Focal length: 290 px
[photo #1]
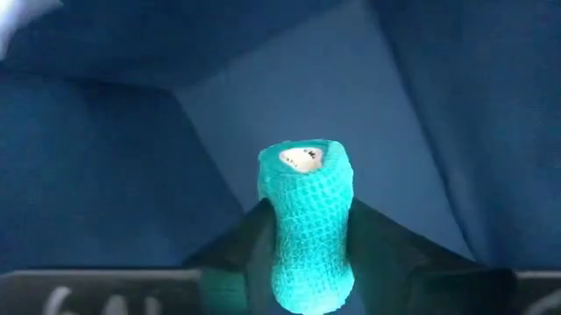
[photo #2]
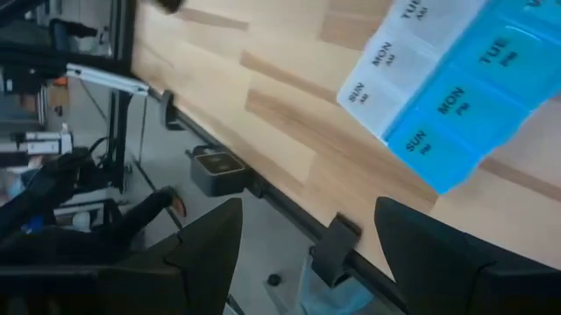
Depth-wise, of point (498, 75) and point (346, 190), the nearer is point (498, 75).
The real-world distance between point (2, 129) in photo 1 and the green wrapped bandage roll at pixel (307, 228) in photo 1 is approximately 11.8cm.
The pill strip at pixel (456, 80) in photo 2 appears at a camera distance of 14.0cm.
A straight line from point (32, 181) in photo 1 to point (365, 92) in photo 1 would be 24.6cm long.
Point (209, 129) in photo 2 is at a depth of 37.7cm.
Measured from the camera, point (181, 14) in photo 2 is 41.5cm away.
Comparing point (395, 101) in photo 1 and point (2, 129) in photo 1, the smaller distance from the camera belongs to point (2, 129) in photo 1.
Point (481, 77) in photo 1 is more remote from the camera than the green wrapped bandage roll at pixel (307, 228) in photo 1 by 10.1cm.
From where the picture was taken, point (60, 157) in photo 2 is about 61.6cm away.
